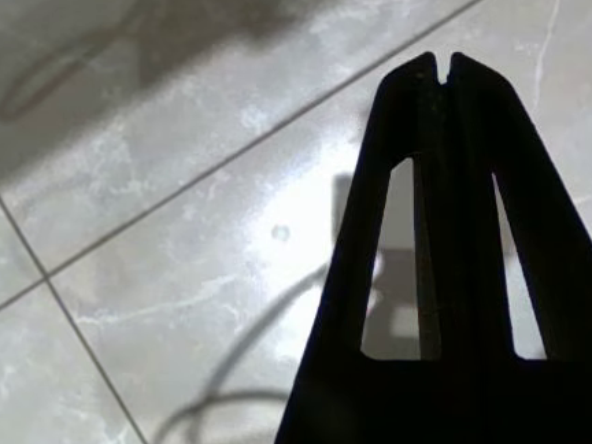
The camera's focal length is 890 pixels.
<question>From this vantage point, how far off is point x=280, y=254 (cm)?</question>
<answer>It's roughly 67.5 centimetres from the lens.</answer>
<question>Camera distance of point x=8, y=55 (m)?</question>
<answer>Close to 0.696 metres.</answer>
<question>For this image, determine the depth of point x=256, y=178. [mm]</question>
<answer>677 millimetres, roughly.</answer>
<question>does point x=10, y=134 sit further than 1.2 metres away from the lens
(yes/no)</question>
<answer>No</answer>
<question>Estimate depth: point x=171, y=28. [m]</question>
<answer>Depth: 0.685 metres.</answer>
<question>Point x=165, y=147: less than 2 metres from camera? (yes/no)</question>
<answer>Yes</answer>
